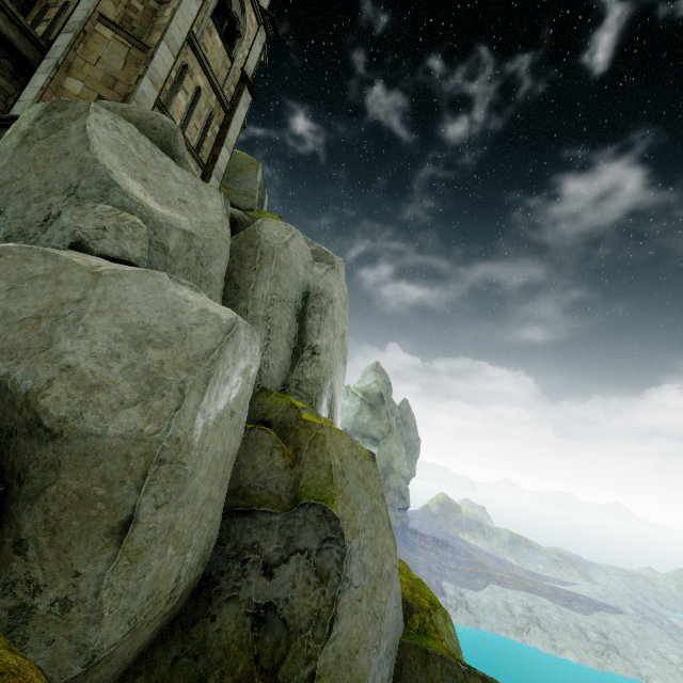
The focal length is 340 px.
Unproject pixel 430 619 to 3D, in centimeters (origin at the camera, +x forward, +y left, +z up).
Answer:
(948, -247, -771)

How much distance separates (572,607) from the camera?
42219 millimetres

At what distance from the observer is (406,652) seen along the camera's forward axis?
27.3 feet

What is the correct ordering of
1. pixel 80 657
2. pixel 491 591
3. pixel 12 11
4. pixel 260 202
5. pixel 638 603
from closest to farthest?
pixel 80 657, pixel 12 11, pixel 260 202, pixel 491 591, pixel 638 603

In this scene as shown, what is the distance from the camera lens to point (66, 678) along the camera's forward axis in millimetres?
3727

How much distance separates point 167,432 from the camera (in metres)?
4.26

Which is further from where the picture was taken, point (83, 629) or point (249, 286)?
point (249, 286)

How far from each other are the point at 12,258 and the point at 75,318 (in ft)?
5.62

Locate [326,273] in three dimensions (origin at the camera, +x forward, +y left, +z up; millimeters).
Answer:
(15312, 694, 3039)

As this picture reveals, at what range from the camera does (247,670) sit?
6.01m

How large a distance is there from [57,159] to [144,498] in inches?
278

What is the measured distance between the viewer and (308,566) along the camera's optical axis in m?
7.19

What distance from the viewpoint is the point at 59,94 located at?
9.96 meters

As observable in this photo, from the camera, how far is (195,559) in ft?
18.5

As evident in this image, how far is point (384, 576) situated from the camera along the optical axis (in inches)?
334

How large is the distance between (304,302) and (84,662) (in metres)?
11.0

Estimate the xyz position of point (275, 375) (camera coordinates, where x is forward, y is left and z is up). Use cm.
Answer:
(1162, 223, -114)

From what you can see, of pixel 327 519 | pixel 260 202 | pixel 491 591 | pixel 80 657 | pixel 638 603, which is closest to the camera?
pixel 80 657

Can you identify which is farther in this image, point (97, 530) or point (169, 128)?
point (169, 128)

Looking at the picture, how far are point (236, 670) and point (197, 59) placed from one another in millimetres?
19455

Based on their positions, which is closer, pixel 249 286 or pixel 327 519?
pixel 327 519

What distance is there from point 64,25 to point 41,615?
15378 millimetres

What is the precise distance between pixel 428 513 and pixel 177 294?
77218 mm
